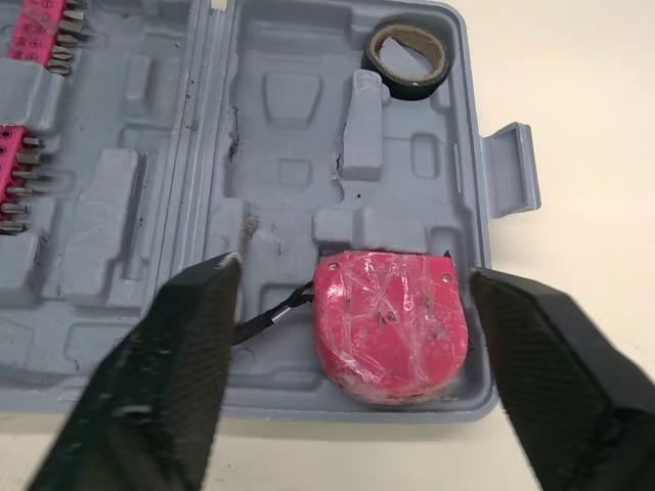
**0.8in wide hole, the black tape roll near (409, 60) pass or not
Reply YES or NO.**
NO

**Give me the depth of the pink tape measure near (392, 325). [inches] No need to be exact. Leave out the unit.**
6

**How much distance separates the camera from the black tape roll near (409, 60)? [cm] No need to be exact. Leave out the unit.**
20

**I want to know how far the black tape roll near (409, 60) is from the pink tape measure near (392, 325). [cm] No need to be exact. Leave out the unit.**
14

